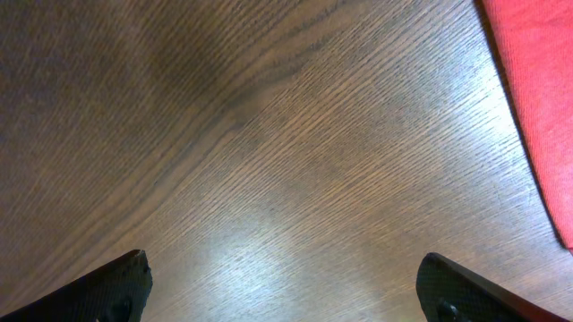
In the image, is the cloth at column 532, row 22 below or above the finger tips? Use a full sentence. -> In the image, the cloth at column 532, row 22 is above the finger tips.
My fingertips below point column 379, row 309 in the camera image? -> Nope.
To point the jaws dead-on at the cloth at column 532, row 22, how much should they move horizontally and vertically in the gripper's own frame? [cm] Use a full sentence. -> The end effector points straight at the cloth after shifting 10.7 centimeters to the right and 7.3 centimeters up.
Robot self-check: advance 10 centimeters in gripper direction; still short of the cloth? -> nope
